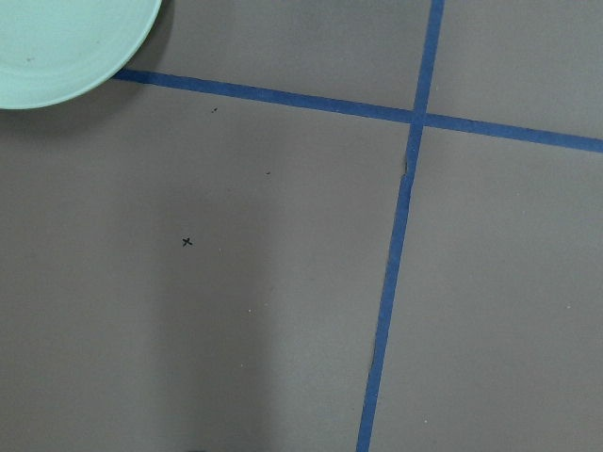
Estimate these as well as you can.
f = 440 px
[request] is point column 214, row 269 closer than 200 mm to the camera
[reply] no
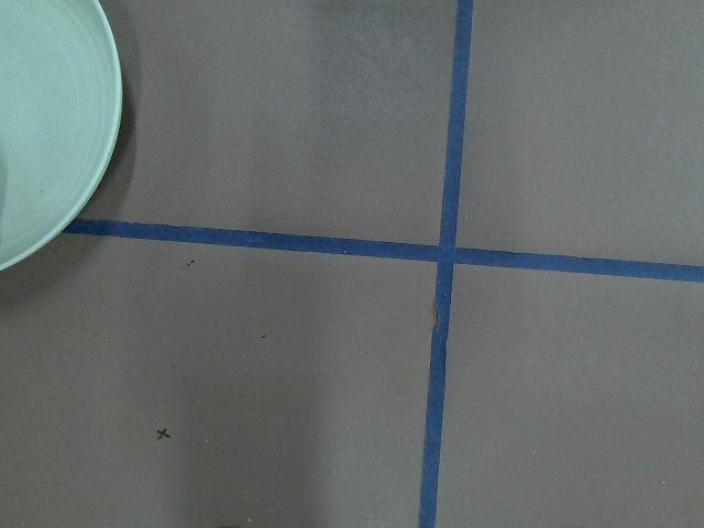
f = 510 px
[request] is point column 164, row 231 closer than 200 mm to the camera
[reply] no
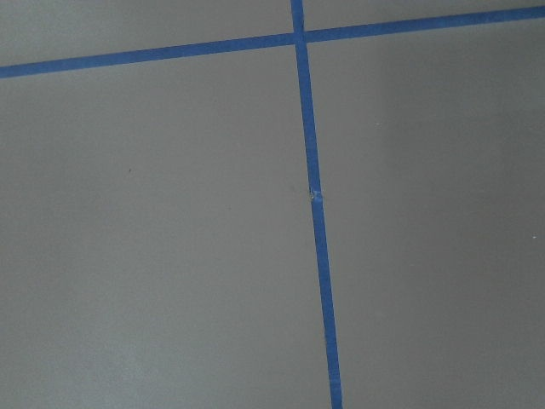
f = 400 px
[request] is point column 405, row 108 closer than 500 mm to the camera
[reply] yes
